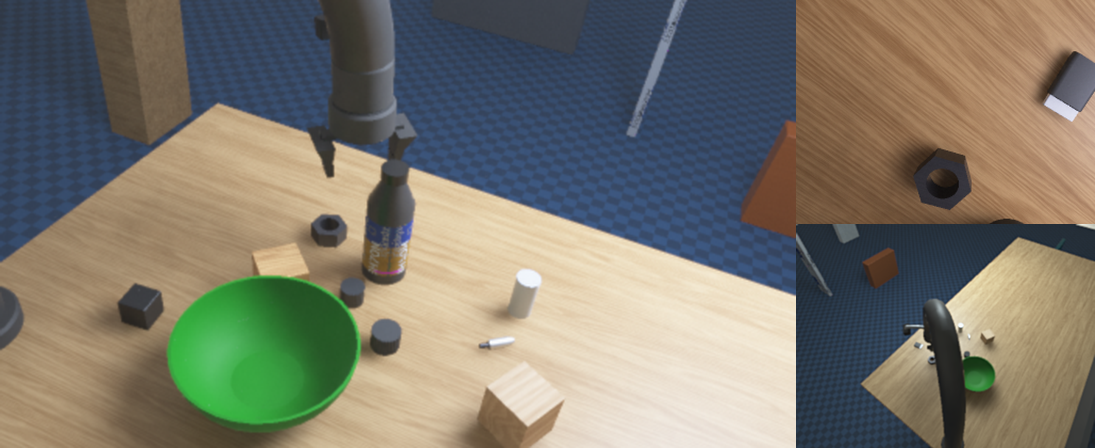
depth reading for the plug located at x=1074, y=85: 20 centimeters
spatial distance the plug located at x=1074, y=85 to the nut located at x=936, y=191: 13 centimeters
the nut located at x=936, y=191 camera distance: 22 centimeters
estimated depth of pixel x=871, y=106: 23 centimeters
